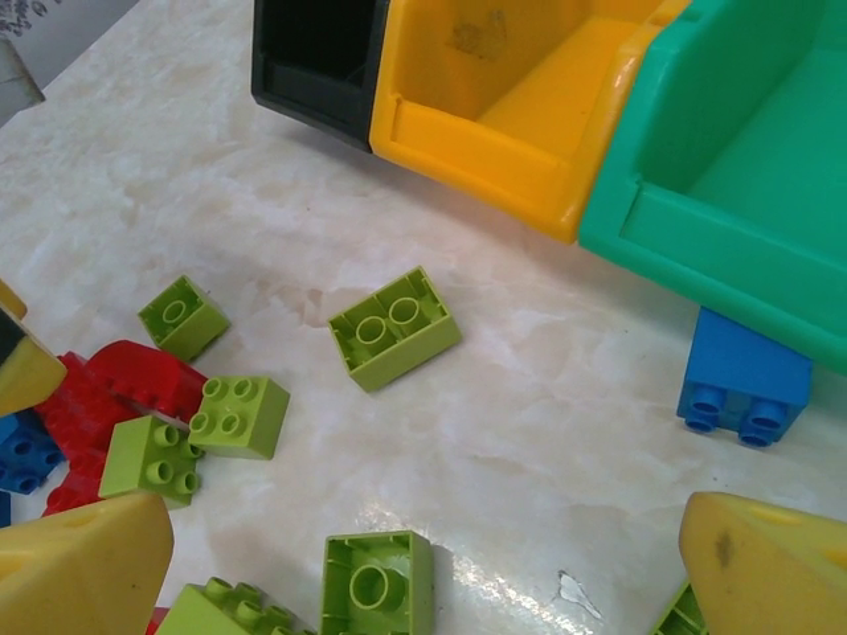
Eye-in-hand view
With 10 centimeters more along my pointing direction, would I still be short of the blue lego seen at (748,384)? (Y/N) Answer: N
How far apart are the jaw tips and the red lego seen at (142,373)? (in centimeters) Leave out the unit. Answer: 19.4
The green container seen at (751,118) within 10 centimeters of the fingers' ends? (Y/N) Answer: N
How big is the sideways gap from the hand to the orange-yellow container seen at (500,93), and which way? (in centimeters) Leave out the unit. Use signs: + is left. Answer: -4.4
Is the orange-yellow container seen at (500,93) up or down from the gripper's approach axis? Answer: up
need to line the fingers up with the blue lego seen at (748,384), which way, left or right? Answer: right
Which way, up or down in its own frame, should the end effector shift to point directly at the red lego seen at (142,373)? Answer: down
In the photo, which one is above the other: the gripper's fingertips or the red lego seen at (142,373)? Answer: the red lego seen at (142,373)
